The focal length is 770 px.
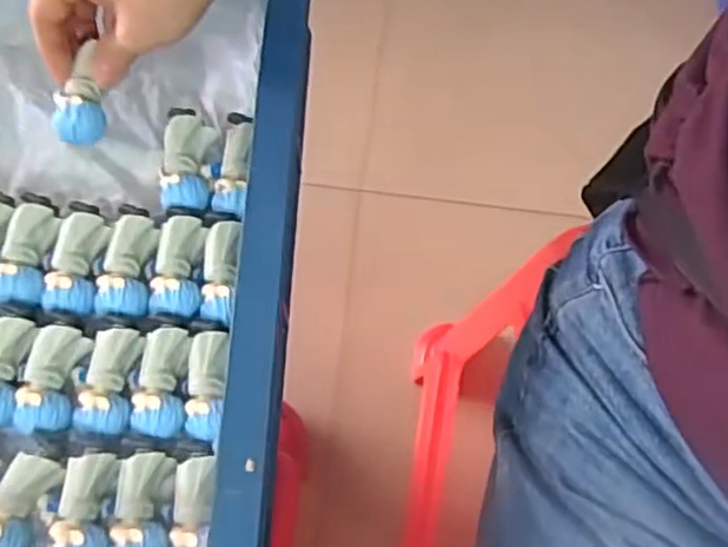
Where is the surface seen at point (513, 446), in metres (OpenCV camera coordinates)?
(0.074, 0.086, 0.383)

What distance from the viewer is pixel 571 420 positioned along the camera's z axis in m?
0.360

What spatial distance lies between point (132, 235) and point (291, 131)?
110 millimetres

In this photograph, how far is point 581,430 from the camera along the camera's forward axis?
35.6cm

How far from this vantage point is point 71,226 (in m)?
0.416

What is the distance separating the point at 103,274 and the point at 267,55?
0.512ft

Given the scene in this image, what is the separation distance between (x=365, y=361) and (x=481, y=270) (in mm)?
300

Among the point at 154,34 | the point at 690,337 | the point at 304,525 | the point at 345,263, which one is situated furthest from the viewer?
the point at 345,263

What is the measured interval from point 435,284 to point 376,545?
0.568m

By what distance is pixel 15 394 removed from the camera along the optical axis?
1.278ft

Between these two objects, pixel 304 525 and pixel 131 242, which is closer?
pixel 131 242

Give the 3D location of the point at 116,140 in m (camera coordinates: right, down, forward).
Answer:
(-0.148, -0.079, 0.461)

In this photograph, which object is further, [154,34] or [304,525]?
[304,525]

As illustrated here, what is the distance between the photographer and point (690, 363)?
1.031ft

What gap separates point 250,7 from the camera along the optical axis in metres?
0.474

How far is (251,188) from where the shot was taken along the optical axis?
441 millimetres

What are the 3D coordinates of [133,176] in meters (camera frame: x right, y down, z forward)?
(-0.138, -0.058, 0.462)

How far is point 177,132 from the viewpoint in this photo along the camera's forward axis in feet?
1.458

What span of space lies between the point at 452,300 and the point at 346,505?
55.5 cm

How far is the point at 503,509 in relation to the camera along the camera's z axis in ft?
1.241

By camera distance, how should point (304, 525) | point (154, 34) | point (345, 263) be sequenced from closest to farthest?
point (154, 34), point (304, 525), point (345, 263)

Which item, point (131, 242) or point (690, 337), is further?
point (131, 242)

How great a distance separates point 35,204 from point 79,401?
0.111m
